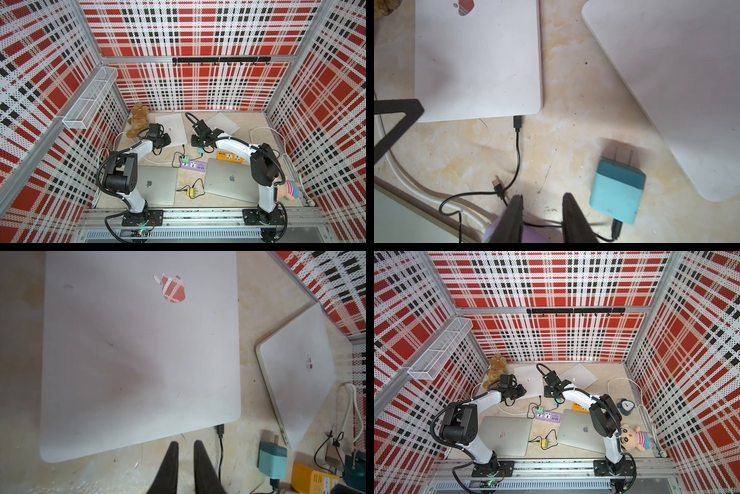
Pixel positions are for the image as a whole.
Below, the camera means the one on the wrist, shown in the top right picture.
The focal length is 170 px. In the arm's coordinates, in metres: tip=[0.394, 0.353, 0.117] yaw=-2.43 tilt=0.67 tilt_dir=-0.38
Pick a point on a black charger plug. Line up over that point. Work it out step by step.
Black charger plug: pixel (517, 122)
Spot straight below the gripper: (571, 172)
Offset right in the image ≈ -0.063 m
Offset up in the image ≈ 0.056 m
Image right, in the arm's axes = (cos(yaw), sin(yaw)) = (cos(-2.43), sin(-2.43)) = (-0.757, -0.653)
Image up, in the arm's axes = (-sin(yaw), cos(yaw)) = (0.653, -0.757)
Move = offset right × image right + offset up × image up = -0.063 × (-0.757, -0.653) + 0.056 × (0.653, -0.757) = (0.084, -0.001) m
Target = tip + move = (0.394, 0.353) + (0.084, -0.001) = (0.478, 0.352) m
Length of the move = √(0.084² + (-0.001)²) = 0.084 m
Lined up before moving (within 0.02 m)? 0.084 ≥ 0.02, so no
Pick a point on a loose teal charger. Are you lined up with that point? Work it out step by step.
Loose teal charger: pixel (618, 191)
Spot straight below the gripper: (571, 172)
Offset right in the image ≈ 0.047 m
Offset up in the image ≈ -0.008 m
Image right, in the arm's axes = (cos(yaw), sin(yaw)) = (cos(-2.43), sin(-2.43)) = (-0.757, -0.653)
Image up, in the arm's axes = (-sin(yaw), cos(yaw)) = (0.653, -0.757)
Move = offset right × image right + offset up × image up = 0.047 × (-0.757, -0.653) + (-0.008) × (0.653, -0.757) = (-0.041, -0.025) m
Target = tip + move = (0.394, 0.353) + (-0.041, -0.025) = (0.353, 0.328) m
Length of the move = √((-0.041)² + (-0.025)²) = 0.048 m
Lined up (within 0.02 m)? 0.048 ≥ 0.02, so no
